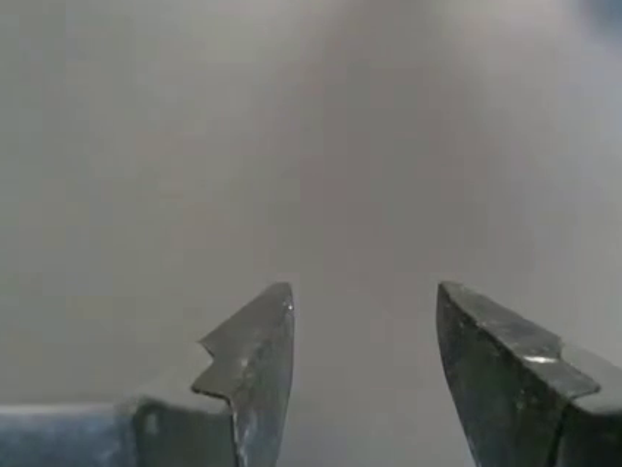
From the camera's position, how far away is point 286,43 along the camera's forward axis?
9.90 inches

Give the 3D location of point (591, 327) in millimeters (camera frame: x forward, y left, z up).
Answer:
(208, -125, -42)

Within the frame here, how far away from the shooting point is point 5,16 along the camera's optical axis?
220 millimetres

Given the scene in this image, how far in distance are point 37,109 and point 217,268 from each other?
4.09 inches

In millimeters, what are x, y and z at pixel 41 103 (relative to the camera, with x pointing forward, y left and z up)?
(202, 114, 55)

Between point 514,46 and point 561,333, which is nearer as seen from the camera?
point 561,333

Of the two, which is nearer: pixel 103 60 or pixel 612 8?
pixel 103 60

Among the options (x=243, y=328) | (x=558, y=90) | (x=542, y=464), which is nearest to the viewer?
(x=542, y=464)

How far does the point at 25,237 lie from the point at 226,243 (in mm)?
72

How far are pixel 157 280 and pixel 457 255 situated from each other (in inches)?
4.98

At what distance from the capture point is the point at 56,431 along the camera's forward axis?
1.38 inches

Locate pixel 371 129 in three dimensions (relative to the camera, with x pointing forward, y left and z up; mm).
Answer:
(235, -30, 52)

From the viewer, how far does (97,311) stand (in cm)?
16.7

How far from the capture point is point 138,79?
0.717ft

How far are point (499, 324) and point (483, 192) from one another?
0.539ft

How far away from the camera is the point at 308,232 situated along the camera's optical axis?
0.200 m

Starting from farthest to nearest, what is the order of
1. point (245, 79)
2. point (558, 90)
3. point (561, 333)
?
point (558, 90) → point (245, 79) → point (561, 333)

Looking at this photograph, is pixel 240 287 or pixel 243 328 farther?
pixel 240 287

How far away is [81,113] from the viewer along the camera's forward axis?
0.669 ft

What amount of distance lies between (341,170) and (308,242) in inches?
1.64

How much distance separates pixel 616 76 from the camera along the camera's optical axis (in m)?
0.305

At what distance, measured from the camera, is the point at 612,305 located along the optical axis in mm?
216

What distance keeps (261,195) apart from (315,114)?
55 millimetres
